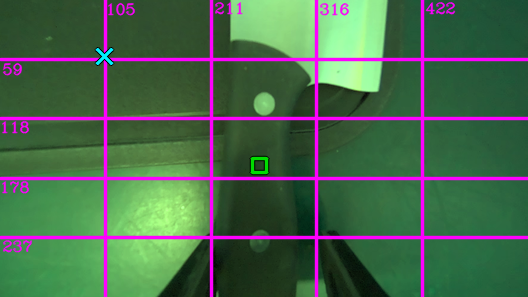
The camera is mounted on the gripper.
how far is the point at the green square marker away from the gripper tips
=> 4.7 cm from the fingertips.
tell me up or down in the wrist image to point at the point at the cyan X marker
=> Up.
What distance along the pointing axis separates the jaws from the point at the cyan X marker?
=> Close to 2.7 cm.
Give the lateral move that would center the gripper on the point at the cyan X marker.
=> Close to 7.2 cm to the left.
